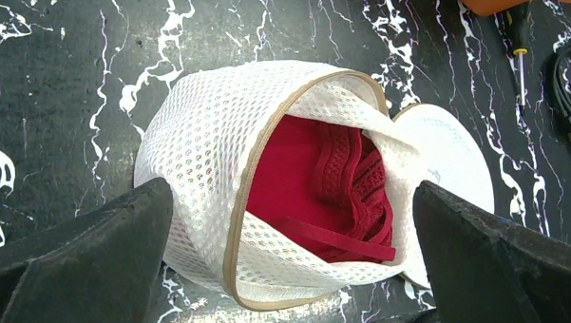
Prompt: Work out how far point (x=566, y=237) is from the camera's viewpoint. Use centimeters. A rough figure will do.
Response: Close to 44 cm.

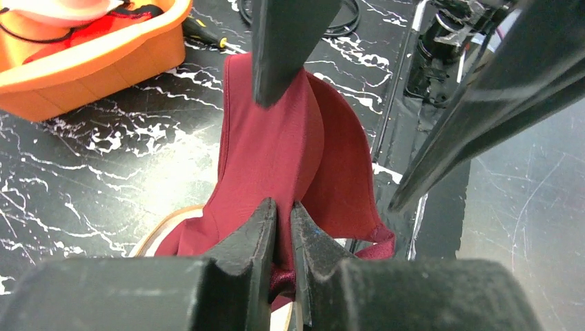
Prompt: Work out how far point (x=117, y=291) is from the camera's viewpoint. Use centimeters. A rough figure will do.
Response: Close to 3 cm.

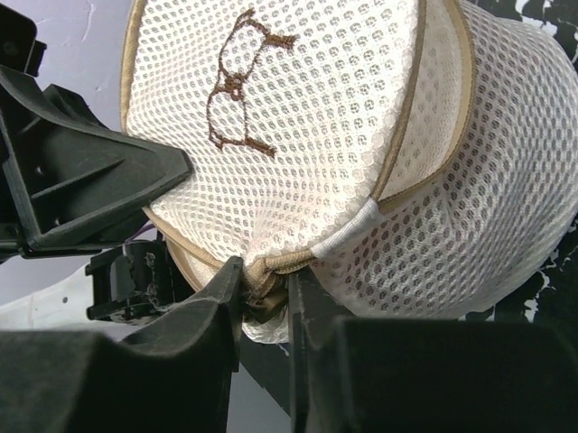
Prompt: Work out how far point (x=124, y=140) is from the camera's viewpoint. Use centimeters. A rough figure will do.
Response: Close to 19 cm.

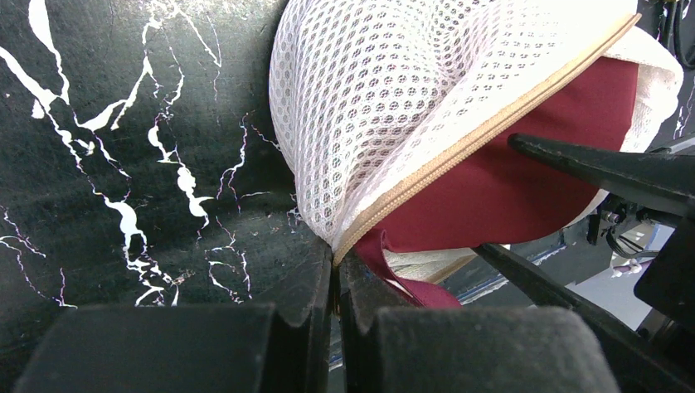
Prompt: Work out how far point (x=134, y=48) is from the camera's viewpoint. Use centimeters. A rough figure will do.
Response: Close to 16 cm.

